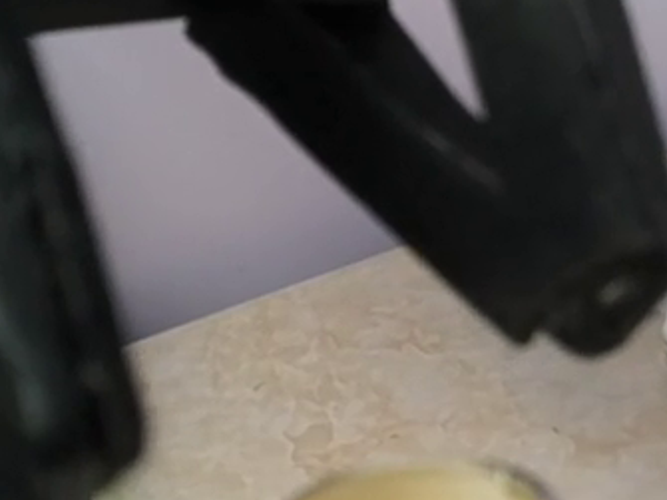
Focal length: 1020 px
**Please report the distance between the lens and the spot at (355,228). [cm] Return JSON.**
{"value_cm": 80.1}

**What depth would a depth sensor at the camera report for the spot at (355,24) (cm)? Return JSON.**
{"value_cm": 11.7}

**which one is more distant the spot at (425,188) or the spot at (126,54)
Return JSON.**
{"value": "spot at (126,54)"}

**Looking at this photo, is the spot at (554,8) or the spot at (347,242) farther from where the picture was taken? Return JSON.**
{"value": "spot at (347,242)"}

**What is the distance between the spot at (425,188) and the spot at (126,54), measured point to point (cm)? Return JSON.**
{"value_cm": 63.3}

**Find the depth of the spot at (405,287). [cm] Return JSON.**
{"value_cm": 71.2}

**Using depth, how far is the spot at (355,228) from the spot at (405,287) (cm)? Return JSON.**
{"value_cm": 10.5}

